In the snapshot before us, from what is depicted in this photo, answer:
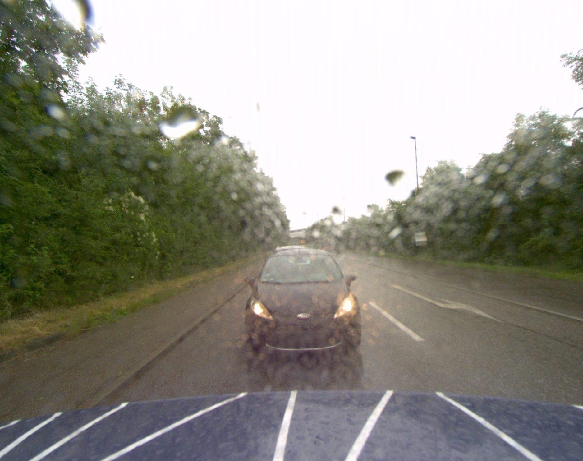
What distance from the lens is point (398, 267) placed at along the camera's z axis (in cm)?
1728

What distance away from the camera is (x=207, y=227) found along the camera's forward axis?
1908 centimetres

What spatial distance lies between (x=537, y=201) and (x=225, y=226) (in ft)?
67.7

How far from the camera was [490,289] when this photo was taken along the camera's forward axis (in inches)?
352

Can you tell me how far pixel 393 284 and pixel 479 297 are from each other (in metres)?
3.26

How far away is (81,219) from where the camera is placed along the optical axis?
7.50 m

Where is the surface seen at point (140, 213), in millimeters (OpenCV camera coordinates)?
(-5170, -571, 9784)

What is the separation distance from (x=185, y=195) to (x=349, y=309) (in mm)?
15572

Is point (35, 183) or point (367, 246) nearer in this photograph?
point (35, 183)

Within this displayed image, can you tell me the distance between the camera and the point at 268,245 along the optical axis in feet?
163

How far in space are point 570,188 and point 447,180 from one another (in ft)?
26.6

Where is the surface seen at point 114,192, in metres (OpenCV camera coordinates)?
(-5.59, -1.16, 9.10)

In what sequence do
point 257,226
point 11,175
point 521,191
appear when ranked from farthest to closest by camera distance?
point 257,226
point 521,191
point 11,175

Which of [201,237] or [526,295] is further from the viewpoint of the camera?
[201,237]

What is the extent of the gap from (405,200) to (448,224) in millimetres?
10005

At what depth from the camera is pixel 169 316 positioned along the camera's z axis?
22.7 ft

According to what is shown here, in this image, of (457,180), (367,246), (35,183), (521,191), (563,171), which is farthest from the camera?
(367,246)

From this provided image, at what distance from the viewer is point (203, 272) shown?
1616 cm

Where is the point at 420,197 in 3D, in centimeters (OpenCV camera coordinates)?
(1153, -288, 2534)

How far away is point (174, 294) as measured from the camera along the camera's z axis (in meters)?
9.31

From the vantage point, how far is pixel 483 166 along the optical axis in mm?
19304

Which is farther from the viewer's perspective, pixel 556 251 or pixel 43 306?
pixel 556 251

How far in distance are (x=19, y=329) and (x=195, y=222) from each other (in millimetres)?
10283
